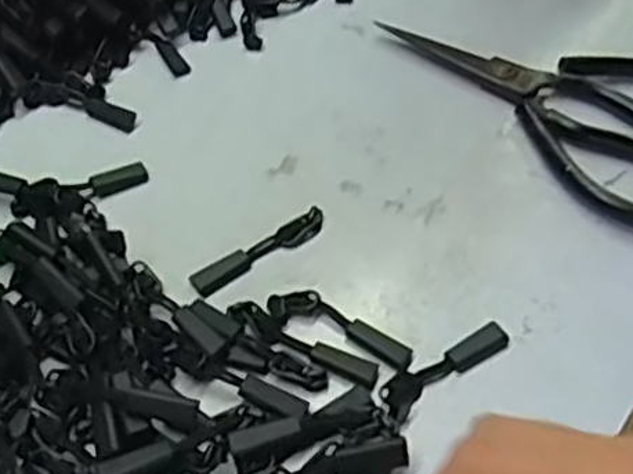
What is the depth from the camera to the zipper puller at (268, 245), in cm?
32.3
